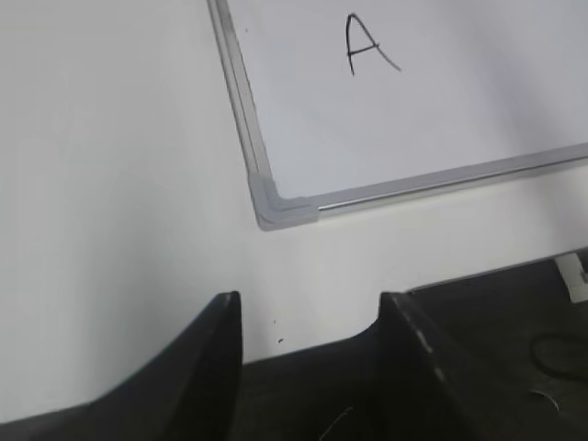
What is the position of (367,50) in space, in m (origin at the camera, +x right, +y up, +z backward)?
(0.071, 0.152, -0.443)

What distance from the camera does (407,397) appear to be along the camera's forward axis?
9.3 centimetres

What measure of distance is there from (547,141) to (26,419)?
1.547 ft

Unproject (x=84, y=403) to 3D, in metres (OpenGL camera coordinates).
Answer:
(-0.146, -0.138, -0.317)

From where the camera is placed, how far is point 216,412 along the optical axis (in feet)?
0.306

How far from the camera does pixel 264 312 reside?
346 mm

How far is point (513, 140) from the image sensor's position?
1.348 feet

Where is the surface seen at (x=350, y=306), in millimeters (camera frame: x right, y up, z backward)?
(44, -78, -352)

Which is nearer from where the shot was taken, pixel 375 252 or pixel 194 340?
pixel 194 340

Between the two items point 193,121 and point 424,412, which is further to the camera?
point 193,121

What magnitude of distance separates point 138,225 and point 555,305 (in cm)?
36.5

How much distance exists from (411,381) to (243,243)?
28.3cm

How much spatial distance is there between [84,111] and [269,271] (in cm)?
22.1

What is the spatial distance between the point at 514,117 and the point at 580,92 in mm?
76

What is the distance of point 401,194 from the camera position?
385 mm

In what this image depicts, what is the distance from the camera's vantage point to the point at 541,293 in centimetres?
40.2

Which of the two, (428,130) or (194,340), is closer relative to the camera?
(194,340)

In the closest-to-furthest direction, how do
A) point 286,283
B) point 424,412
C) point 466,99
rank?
1. point 424,412
2. point 286,283
3. point 466,99

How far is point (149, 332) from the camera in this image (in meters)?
0.336

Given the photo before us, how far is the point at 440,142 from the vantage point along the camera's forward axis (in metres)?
0.406

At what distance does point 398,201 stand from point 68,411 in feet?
0.966

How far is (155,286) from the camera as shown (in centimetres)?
35.0

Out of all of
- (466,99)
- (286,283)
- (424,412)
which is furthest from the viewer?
(466,99)
